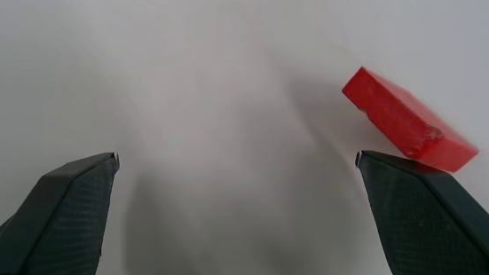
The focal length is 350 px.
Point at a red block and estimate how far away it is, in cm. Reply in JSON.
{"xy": [407, 118], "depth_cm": 8.9}
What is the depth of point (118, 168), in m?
0.110
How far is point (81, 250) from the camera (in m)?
0.074
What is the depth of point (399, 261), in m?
0.079
